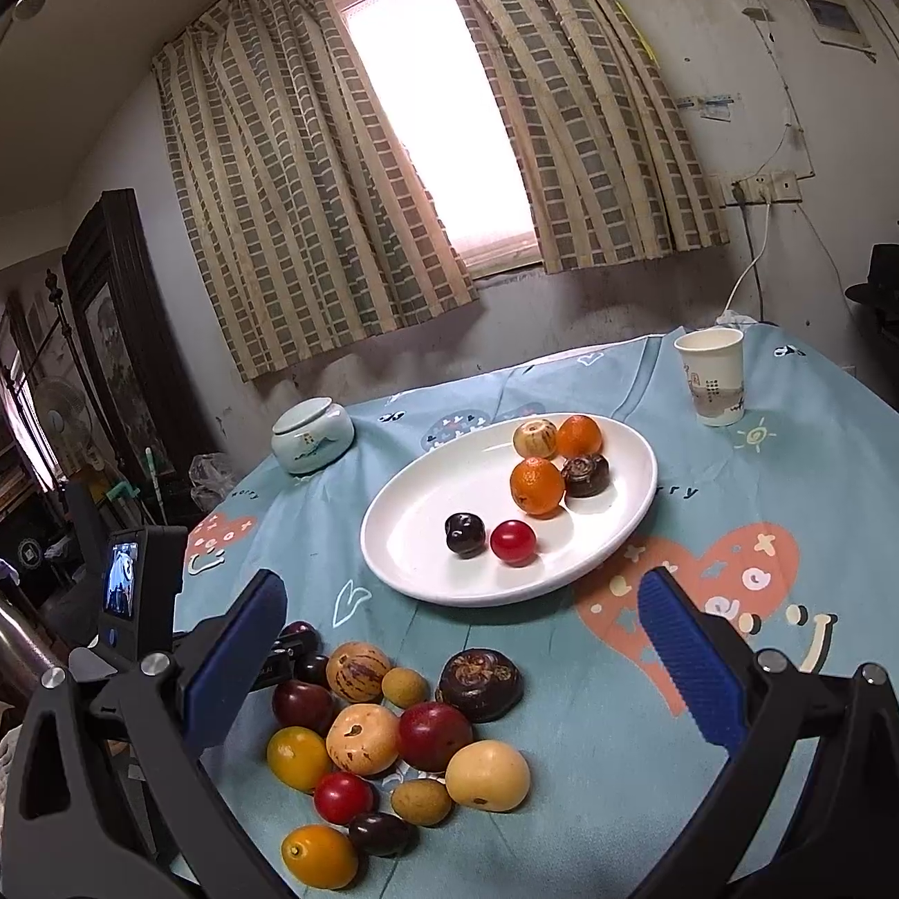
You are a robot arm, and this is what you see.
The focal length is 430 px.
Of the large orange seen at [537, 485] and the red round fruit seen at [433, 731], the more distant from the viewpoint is the large orange.
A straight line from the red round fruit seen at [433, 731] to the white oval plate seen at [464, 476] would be 29.1cm long.
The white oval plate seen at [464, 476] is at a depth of 44.3cm.
